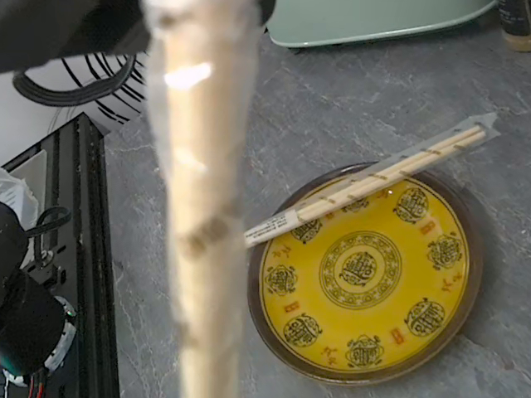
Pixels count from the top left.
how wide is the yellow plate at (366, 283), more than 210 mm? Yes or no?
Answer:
No.
